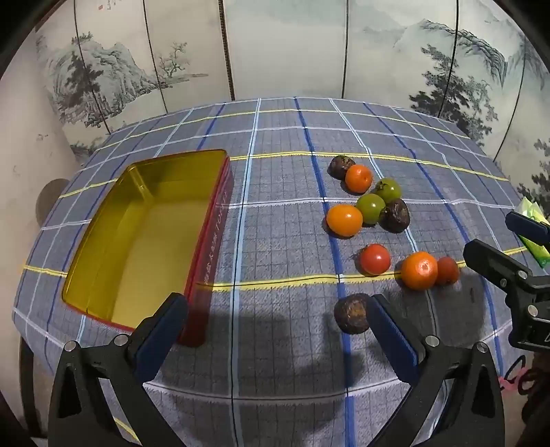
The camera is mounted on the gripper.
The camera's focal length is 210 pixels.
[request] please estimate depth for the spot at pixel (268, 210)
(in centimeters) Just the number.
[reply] 25.4
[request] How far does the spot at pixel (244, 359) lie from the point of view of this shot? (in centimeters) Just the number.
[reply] 15.4
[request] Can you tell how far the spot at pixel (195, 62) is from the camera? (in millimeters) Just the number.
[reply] 681
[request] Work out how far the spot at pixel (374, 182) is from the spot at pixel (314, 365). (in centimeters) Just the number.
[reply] 25.7
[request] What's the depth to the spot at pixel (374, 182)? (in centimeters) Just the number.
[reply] 28.3
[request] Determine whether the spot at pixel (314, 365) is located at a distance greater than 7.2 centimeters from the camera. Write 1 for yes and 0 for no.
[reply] 1
